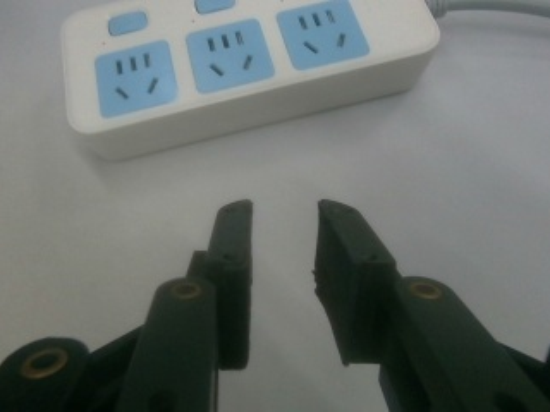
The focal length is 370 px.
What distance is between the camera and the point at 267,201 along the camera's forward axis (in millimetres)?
174

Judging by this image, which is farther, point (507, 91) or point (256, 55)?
point (507, 91)

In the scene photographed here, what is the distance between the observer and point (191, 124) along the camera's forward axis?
0.547 ft

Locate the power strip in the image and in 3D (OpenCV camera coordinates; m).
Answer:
(250, 72), at (-0.011, -0.057, 0.160)

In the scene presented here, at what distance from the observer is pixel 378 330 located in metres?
0.078

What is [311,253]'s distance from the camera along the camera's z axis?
0.167m

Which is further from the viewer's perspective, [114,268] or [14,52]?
[14,52]

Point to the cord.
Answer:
(528, 6)

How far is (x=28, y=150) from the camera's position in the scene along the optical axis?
0.183 meters

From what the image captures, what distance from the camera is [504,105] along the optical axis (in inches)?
7.54

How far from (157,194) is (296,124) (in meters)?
0.076

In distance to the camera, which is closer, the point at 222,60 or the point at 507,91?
the point at 222,60

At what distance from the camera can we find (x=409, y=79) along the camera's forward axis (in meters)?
0.182

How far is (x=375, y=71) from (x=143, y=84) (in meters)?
0.102

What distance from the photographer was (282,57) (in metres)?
0.163

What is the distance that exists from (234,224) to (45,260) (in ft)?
0.397

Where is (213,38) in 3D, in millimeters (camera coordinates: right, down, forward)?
(-28, -76, 167)

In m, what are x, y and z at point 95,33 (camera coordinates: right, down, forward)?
(-0.084, -0.081, 0.169)
